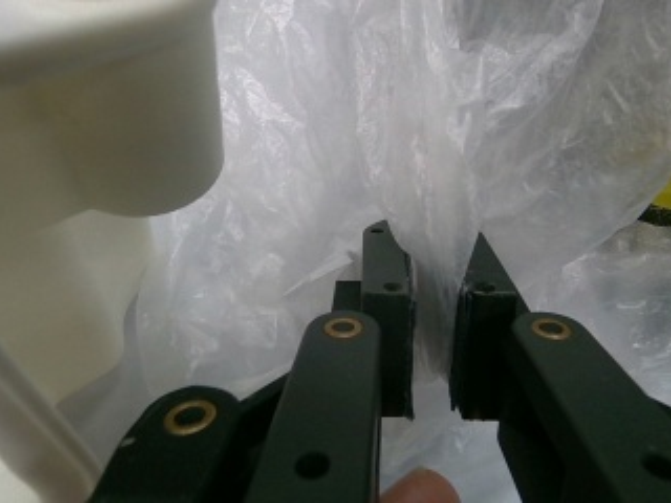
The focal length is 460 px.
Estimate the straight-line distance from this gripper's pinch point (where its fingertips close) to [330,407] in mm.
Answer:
60

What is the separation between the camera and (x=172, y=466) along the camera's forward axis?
0.052 m

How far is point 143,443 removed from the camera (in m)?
0.055

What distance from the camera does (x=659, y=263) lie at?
0.335 ft

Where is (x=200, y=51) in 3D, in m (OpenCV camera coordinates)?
(-0.012, -0.018, 0.042)

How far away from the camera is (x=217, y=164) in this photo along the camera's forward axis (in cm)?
5.1

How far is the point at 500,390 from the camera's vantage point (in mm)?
76

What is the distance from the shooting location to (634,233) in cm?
10.4

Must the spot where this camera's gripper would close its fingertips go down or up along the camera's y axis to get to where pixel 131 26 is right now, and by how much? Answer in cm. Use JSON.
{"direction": "up", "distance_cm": 2.0}

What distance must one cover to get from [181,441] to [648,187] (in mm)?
110

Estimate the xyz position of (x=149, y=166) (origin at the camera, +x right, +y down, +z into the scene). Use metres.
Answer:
(-0.019, -0.009, 0.049)

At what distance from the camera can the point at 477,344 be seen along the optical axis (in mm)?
76

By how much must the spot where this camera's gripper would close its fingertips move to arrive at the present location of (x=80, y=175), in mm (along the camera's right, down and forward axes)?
(-46, -10, -61)

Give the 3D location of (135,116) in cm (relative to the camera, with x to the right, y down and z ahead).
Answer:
(-1.9, -1.3, 4.4)

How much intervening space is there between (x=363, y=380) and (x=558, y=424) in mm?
25

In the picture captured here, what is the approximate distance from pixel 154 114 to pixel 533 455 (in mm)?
66

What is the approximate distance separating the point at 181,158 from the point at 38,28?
0.69 inches

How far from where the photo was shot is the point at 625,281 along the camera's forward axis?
0.101 meters

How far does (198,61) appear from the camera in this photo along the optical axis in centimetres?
4.2

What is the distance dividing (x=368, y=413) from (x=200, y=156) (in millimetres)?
36

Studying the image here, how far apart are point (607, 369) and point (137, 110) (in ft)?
0.209
